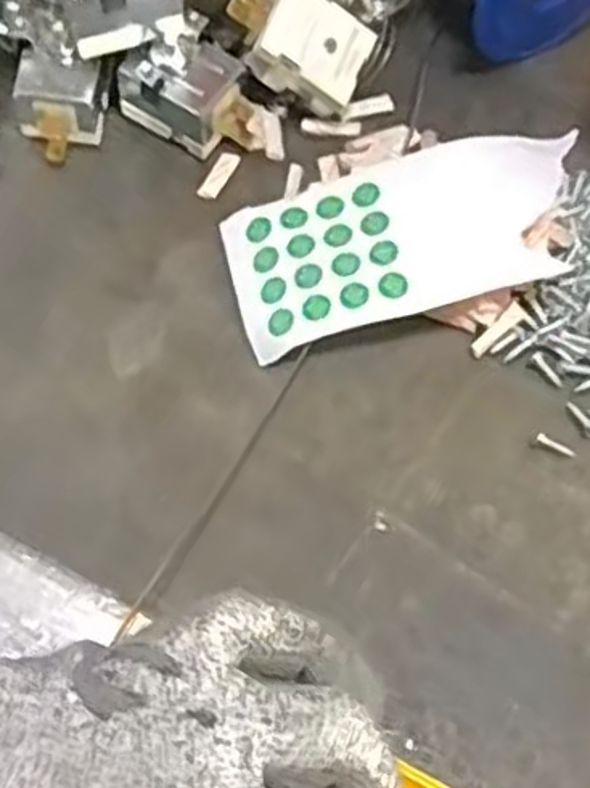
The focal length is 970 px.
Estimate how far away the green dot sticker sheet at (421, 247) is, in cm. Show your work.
Edge pixels: (221, 246), (578, 136)
True span ~ 12.8 cm
Apparent span = sqrt((578 - 221)**2 + (246 - 136)**2) = 374 px
Depth = focal length * true span / apparent span = 970 * 12.8 / 374 = 33.2 cm
